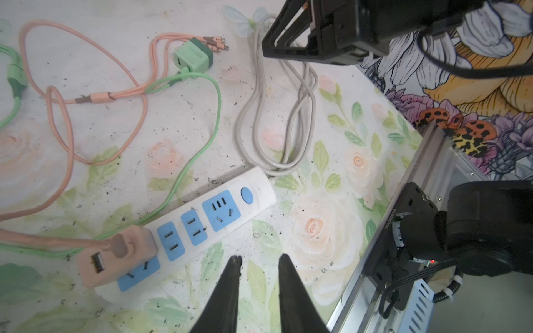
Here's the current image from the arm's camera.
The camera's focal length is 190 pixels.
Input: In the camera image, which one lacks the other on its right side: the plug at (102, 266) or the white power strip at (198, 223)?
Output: the white power strip
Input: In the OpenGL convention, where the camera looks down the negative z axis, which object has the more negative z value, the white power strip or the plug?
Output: the white power strip
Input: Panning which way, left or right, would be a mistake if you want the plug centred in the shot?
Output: right
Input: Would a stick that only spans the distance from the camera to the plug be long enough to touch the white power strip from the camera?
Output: no
